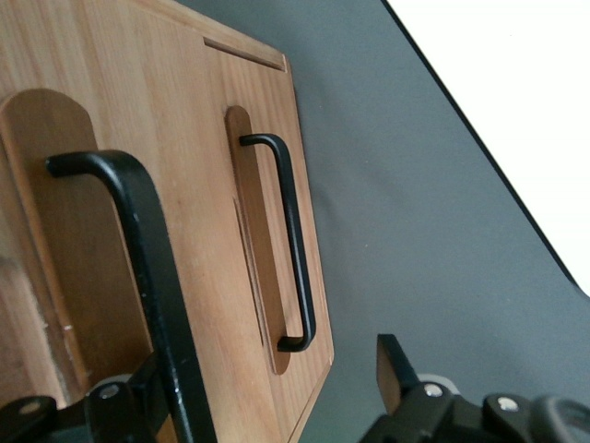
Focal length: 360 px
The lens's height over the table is 0.36 meters.
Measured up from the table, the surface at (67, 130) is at 0.27 meters.
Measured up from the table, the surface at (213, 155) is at 0.17 meters.
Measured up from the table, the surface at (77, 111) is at 0.27 meters.
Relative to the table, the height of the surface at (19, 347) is 0.30 meters.
